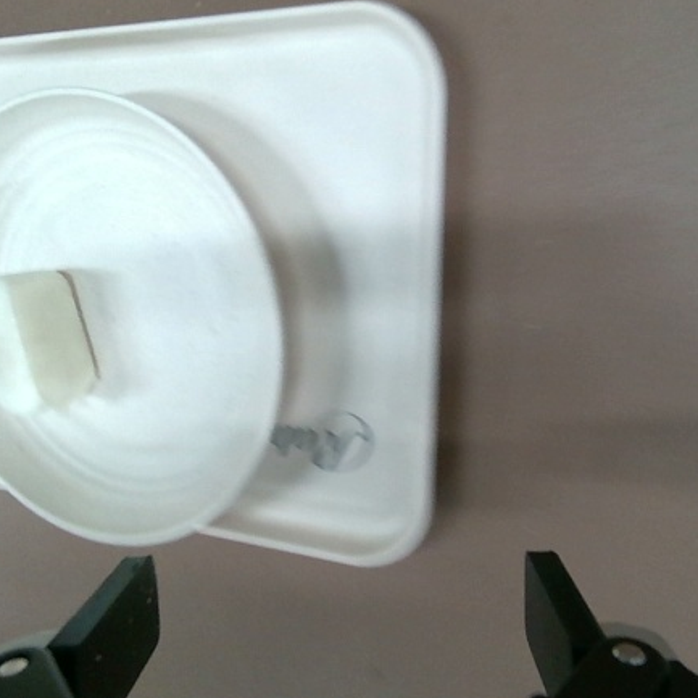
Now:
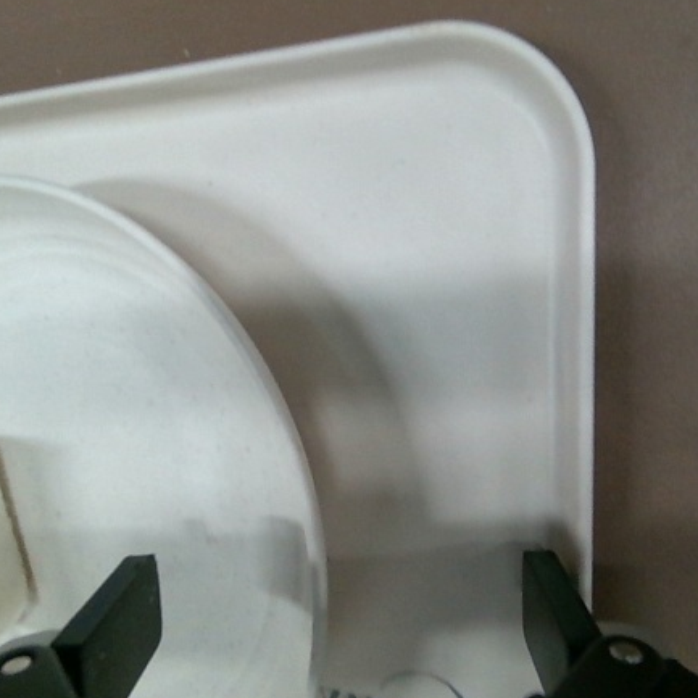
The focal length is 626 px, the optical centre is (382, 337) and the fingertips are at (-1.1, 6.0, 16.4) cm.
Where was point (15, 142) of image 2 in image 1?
[77, 62]
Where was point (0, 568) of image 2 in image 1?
[77, 350]
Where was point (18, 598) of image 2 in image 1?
[88, 371]
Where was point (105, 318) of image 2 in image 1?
[145, 187]
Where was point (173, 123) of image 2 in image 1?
[189, 54]
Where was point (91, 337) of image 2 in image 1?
[135, 200]
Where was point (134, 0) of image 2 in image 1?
out of view
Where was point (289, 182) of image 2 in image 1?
[266, 100]
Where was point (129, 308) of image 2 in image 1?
[161, 180]
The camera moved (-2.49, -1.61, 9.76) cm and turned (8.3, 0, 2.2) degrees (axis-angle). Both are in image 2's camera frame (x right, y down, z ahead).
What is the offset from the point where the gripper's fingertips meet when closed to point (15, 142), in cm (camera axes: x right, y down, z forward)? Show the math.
Same point in image 1: (77, 62)
Lens distortion: small
Corrected for the turn = (77, 62) rotated by (-8.3, 0, -2.2) degrees = (84, 175)
Shift in x = 84 - 15 = 69 px
Pixels from centre = 84 - 382 = -298 px
Depth = (focal length * move right - pixels from centre * move ahead) / shift = (626 * (-2.49) - (-298) * 9.76) / 69 = (-1558.74 - (-2908.48)) / 69 = 1349.74 / 69 = 19.6 cm
Right of the camera: about -11.7 cm
Down from the camera: about -6.2 cm
From the fingertips = (right, down, depth) - fingertips = (-11.7, -6.2, 19.6) - (-1.1, 6.0, 16.4) = (-10.6, -12.2, 3.2) cm
Would closing now pinch that exact spot? no
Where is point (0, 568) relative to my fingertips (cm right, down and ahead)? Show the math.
Same point in image 1: (77, 350)
Lens distortion: small
Corrected for the turn = (77, 350) rotated by (-8.3, 0, -2.2) degrees = (75, 454)
Shift in y = 454 - 568 = -114 px
Pixels from centre = 454 - 337 = 117 px
Depth = (focal length * move down - pixels from centre * move ahead) / shift = (626 * (-1.61) - 117 * 9.76) / (-114) = (-1007.86 - 1141.92) / (-114) = -2149.78 / (-114) = 18.9 cm
Right of the camera: about -11.7 cm
Down from the camera: about 7.0 cm
From the fingertips = (right, down, depth) - fingertips = (-11.7, 7.0, 18.9) - (-1.1, 6.0, 16.4) = (-10.6, 1.0, 2.5) cm
Would closing now pinch that exact spot? no
